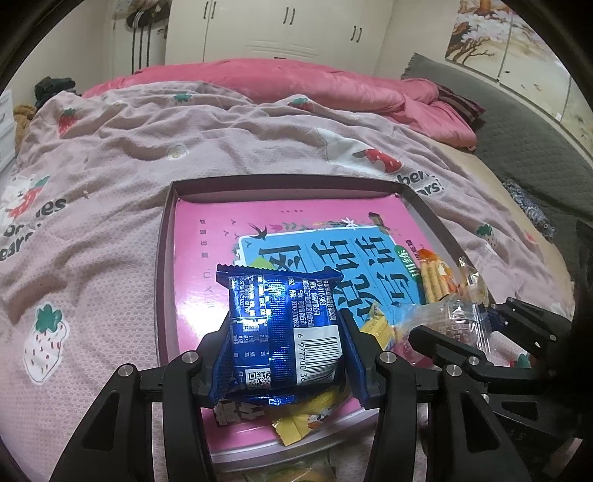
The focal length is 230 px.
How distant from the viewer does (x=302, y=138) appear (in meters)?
0.335

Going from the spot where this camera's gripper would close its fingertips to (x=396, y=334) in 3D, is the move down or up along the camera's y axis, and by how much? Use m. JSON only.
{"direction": "down", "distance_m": 0.027}

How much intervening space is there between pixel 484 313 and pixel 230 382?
6.81 inches

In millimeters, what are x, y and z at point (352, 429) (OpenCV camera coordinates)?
(35, 102, 101)

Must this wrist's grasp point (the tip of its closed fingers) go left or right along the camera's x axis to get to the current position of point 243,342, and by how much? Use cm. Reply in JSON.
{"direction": "left", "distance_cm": 2.0}

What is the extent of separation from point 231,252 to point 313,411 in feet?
0.448

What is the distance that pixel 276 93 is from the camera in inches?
19.17

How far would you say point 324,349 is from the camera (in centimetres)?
9.5

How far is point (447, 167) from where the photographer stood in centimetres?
44.8

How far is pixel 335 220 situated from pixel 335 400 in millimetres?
182

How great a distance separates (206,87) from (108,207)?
38.7cm

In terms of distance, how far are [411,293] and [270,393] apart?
6.70 inches

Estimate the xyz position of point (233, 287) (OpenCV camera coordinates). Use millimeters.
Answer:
(-27, 15, 102)

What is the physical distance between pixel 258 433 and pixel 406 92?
1576 millimetres

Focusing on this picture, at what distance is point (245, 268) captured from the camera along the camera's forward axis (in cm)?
11.1

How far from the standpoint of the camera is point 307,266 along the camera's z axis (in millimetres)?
196

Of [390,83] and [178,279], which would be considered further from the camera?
[390,83]

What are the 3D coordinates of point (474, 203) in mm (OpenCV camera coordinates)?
(365, -102, 343)

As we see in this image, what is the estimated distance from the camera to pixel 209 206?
213mm

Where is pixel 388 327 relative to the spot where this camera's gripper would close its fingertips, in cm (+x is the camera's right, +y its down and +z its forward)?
(6.9, 1.7, 1.7)

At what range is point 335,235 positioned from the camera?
228mm

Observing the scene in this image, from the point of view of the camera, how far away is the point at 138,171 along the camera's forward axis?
0.225 meters

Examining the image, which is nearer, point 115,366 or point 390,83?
point 115,366

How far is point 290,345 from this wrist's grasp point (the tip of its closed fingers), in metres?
0.038

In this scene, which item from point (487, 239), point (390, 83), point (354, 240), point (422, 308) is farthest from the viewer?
point (390, 83)

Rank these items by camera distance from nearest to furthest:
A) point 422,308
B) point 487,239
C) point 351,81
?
point 422,308, point 487,239, point 351,81
